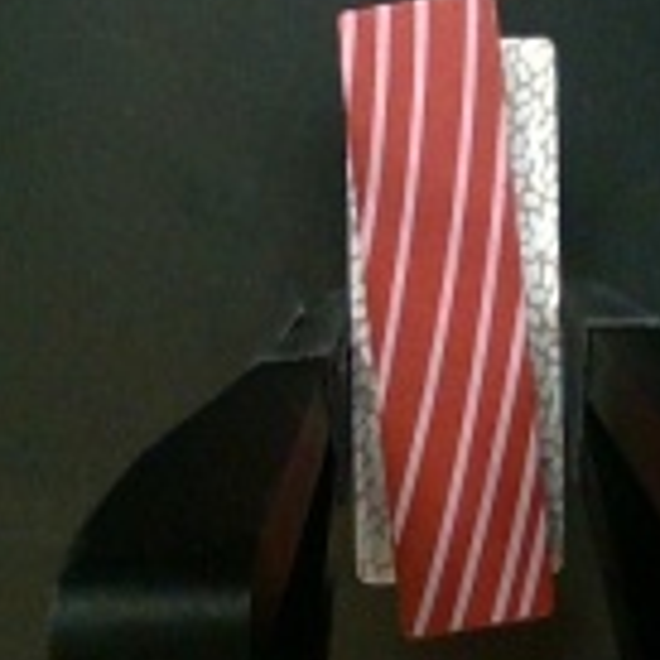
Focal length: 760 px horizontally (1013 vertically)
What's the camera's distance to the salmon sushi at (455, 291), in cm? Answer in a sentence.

From where the picture was taken, the salmon sushi at (455, 291) is about 11.8 centimeters away.

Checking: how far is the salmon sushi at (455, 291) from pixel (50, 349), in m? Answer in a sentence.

The Euclidean distance from the salmon sushi at (455, 291) to pixel (50, 349) measures 0.107 meters.

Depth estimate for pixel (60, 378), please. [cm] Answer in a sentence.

The distance from the camera to pixel (60, 378) is 18.4 centimeters.

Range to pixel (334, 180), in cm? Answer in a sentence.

Along the camera's viewing axis, pixel (334, 180) is 17.3 centimeters out.

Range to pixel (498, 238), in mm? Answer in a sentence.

The distance from the camera to pixel (498, 238) is 116 millimeters.

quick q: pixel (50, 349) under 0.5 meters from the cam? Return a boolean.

true

